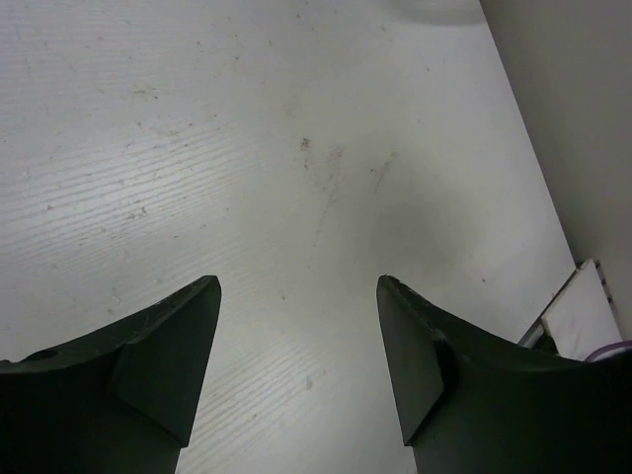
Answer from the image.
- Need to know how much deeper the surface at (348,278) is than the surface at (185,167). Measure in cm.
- 6.1 centimetres
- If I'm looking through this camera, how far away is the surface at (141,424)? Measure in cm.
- 8.3 centimetres
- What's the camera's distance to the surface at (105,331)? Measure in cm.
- 9.1 centimetres
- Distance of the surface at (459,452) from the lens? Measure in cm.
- 7.3 centimetres
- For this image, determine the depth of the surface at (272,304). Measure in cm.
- 25.3 centimetres
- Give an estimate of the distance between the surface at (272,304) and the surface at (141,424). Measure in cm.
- 17.0 centimetres
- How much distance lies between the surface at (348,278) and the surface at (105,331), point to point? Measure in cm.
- 21.8 centimetres
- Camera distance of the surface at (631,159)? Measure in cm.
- 49.2 centimetres
